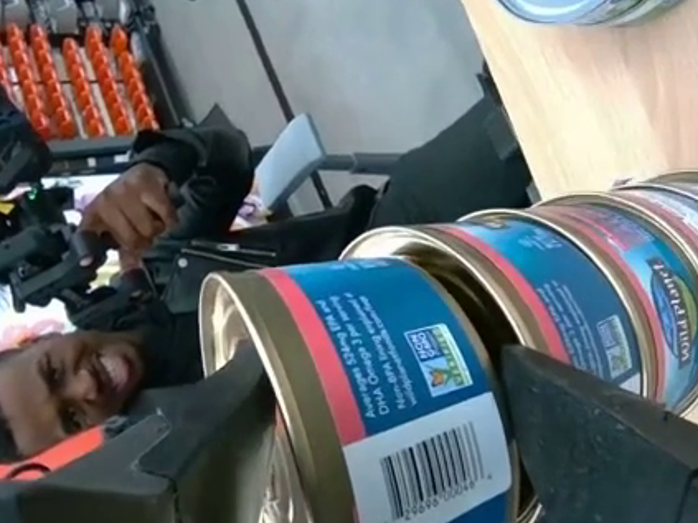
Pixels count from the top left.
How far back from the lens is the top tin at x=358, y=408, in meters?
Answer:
0.087 meters
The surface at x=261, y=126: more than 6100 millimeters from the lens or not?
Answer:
no
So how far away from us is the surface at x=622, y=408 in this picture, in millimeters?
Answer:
76 millimeters
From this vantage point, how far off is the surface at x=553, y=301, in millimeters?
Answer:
116 millimeters
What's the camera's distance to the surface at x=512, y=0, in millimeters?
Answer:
258 millimeters
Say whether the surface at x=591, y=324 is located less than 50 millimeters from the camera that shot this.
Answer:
no
